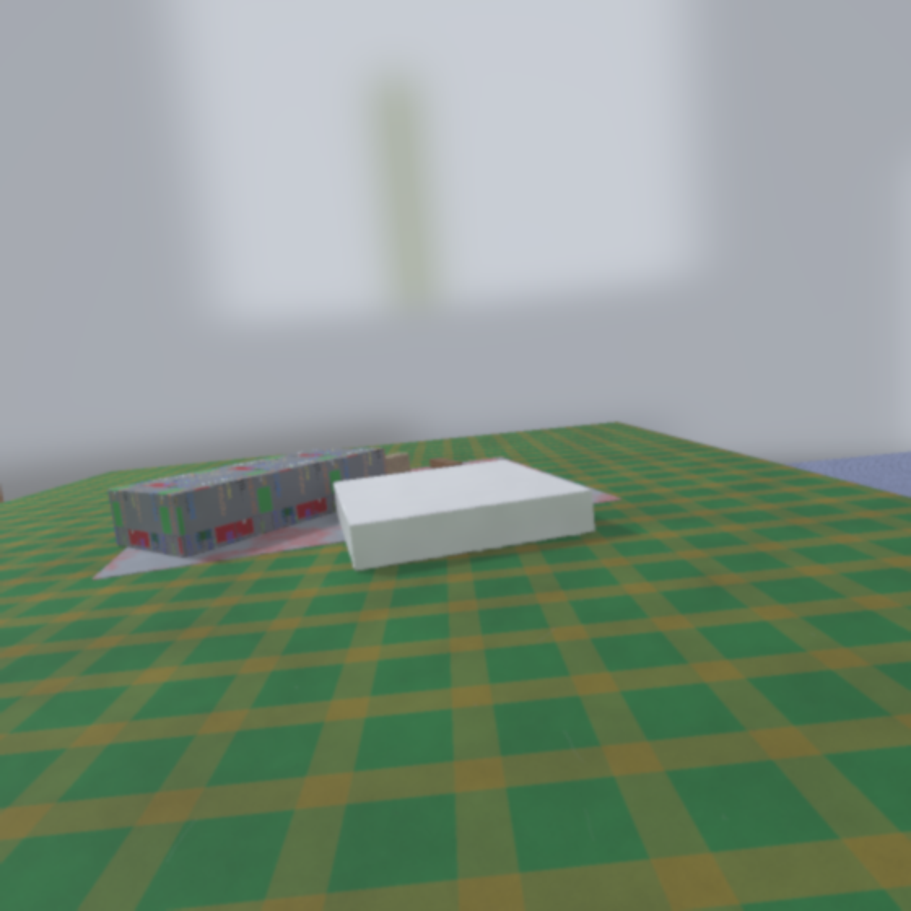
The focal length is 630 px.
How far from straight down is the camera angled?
83°.
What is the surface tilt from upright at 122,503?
0°.
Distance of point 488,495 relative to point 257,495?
0.190 m.
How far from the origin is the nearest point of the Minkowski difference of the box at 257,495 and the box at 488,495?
0.010 m.
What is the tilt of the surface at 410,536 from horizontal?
90°.
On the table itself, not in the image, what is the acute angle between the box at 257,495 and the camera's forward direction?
38°.
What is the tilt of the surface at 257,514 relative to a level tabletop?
90°.
